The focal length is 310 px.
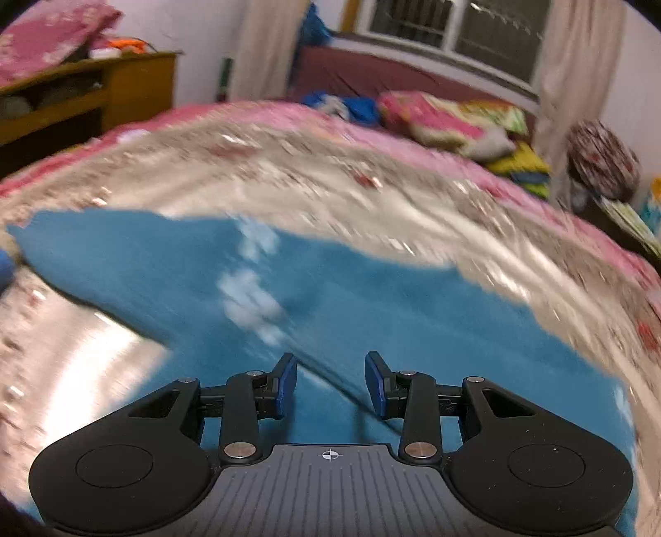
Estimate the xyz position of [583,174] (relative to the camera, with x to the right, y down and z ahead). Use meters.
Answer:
(1.383, -0.620, 1.189)

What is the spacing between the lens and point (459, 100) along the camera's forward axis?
1458 millimetres

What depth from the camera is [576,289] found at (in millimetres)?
397

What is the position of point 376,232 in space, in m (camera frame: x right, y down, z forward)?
(0.058, -0.070, 0.386)

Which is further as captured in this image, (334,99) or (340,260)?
(334,99)

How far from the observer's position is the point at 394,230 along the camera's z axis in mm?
398

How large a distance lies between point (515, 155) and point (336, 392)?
1609mm

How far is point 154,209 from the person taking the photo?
1.018 feet

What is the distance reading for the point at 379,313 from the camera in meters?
0.250

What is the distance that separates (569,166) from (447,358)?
184.6cm

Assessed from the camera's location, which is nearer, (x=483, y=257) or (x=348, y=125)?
(x=483, y=257)

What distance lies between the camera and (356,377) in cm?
19.8

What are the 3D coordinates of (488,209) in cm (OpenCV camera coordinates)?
(29.9, -14.8, 52.4)

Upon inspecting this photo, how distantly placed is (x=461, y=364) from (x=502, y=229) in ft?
1.165

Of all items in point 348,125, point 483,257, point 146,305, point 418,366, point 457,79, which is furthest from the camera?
point 457,79

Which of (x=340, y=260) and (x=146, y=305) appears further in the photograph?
(x=340, y=260)

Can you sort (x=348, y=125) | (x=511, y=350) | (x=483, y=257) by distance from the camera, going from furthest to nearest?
1. (x=348, y=125)
2. (x=483, y=257)
3. (x=511, y=350)

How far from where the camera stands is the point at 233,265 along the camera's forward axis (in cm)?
25.1

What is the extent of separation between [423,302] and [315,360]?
4.85 inches

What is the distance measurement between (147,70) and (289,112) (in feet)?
2.152

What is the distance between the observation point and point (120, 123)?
0.875 metres

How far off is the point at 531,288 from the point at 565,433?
37.9cm

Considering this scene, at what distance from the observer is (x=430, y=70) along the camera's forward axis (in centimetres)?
153.0
